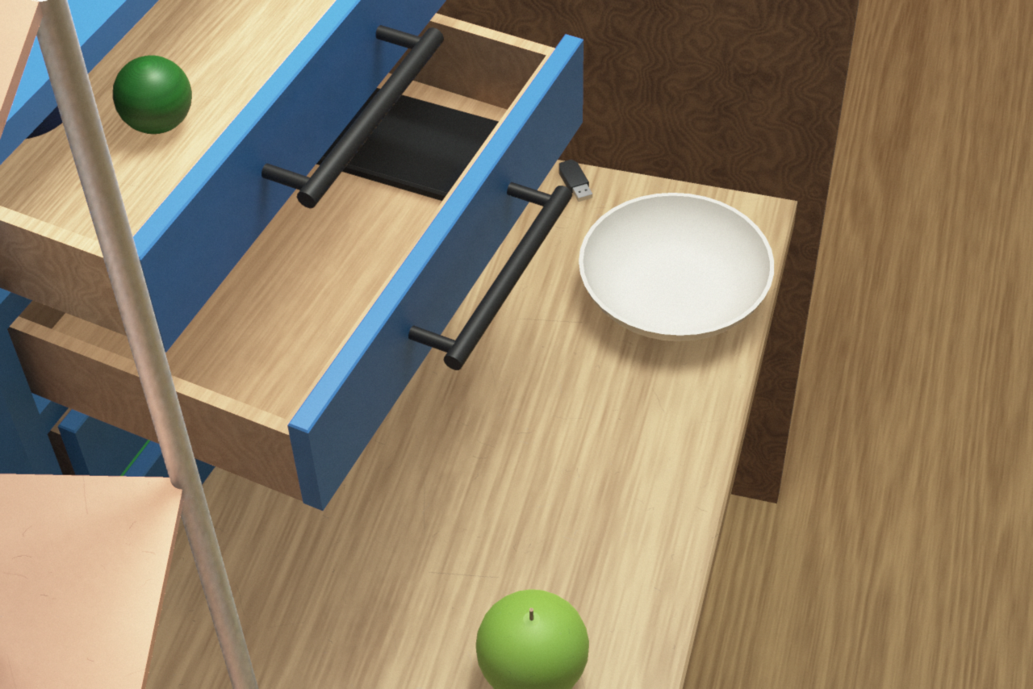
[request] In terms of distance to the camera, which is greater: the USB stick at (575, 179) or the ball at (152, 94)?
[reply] USB stick
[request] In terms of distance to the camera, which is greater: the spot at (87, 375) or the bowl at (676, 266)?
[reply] bowl at (676, 266)
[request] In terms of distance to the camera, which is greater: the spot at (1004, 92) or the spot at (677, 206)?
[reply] spot at (1004, 92)
